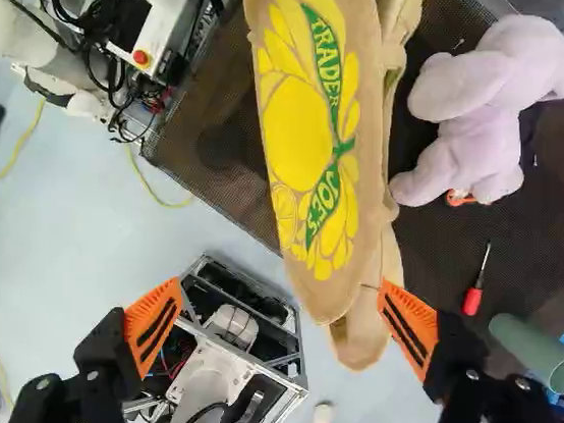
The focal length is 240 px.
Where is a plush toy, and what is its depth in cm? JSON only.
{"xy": [522, 64], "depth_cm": 29.4}
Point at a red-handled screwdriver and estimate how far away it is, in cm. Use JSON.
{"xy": [472, 297], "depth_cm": 55.3}
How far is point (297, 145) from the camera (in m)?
0.383
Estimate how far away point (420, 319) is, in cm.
13.2
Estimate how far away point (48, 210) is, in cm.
121.0
